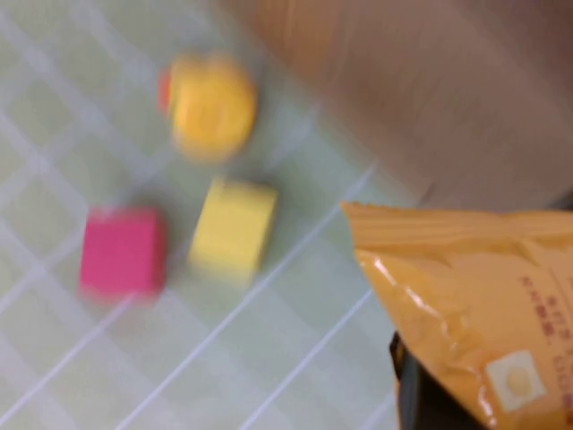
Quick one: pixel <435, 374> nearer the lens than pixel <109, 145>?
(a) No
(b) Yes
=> b
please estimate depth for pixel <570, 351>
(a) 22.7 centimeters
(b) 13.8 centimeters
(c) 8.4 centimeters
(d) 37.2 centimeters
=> c
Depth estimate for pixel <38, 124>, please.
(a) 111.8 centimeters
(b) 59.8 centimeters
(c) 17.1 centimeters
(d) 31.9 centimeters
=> d
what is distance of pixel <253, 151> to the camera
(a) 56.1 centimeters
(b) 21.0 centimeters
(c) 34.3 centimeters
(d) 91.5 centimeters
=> c
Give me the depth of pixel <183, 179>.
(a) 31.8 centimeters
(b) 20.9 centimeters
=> a
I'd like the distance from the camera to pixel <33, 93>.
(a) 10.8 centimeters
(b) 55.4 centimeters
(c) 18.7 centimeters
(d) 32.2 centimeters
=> d
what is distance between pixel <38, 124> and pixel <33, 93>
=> 1.9 centimeters
